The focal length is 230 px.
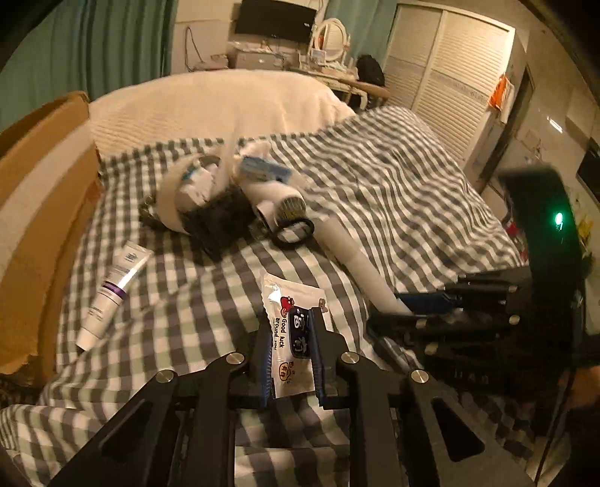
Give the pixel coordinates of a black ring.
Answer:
(294, 232)

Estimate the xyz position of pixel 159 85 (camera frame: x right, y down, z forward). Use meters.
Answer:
(-0.282, -0.364, 0.332)

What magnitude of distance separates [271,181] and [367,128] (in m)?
0.237

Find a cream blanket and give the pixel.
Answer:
[210,109]

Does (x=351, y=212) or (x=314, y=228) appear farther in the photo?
(x=351, y=212)

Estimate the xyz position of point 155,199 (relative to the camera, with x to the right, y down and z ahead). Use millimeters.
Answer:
(-159, -66, 232)

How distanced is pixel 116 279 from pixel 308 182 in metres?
0.223

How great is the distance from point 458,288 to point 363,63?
8.581ft

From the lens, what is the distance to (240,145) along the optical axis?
316 millimetres

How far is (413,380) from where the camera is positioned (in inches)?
2.40

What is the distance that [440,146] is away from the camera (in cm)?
29.0

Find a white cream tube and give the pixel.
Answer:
(113, 289)

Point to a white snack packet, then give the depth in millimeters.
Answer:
(296, 337), 110 millimeters

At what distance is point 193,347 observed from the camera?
109 millimetres

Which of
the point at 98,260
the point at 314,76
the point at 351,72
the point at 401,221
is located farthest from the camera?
the point at 351,72

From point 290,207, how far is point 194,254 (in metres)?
0.098

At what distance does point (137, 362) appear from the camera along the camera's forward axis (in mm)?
99

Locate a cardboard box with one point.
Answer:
[41, 210]

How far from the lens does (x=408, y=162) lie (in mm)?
283

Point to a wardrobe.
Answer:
(443, 75)

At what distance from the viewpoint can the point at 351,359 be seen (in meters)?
0.075

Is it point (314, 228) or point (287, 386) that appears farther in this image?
point (314, 228)

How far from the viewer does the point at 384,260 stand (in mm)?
203
